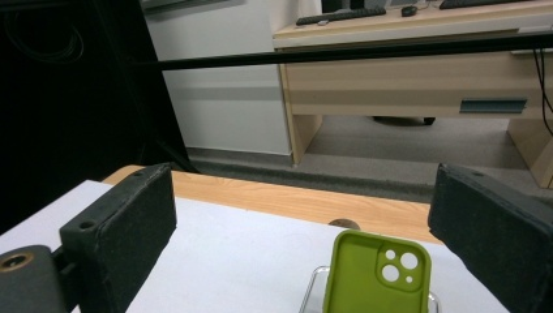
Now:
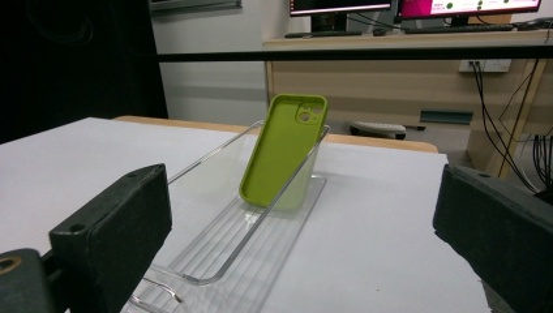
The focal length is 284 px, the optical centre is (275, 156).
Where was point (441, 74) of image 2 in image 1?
[488, 58]
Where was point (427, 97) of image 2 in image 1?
[470, 85]
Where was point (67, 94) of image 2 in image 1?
[67, 118]
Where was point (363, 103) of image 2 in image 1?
[392, 96]
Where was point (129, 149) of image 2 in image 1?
hidden
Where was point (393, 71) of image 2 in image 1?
[428, 57]
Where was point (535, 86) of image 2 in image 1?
out of view
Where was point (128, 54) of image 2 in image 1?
[125, 64]
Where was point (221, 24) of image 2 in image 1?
[223, 18]
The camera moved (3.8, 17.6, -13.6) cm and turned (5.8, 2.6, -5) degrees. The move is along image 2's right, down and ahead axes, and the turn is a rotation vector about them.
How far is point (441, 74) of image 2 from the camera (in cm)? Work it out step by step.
Match in image 1: (488, 58)
Lens distortion: small
Without the rotation = (488, 58) rotated by (-5.8, -2.6, 5) degrees = (470, 109)
Disparity in y = 109 - 74 = 35 px
Pixels from centre = 109 - 156 = -47 px
Depth = (focal length * move down - pixels from centre * move ahead) / disparity = (284 * 17.6 - (-47) * (-13.6)) / 35 = (4998.4 - 639.2) / 35 = 4359.2 / 35 = 124.5 cm
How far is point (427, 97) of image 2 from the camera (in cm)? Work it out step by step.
Match in image 1: (470, 85)
Lens distortion: small
Without the rotation = (470, 85) rotated by (-5.8, -2.6, 5) degrees = (453, 132)
Disparity in y = 132 - 97 = 35 px
Pixels from centre = 132 - 156 = -24 px
Depth = (focal length * move down - pixels from centre * move ahead) / disparity = (284 * 17.6 - (-24) * (-13.6)) / 35 = (4998.4 - 326.4) / 35 = 4672 / 35 = 133.5 cm
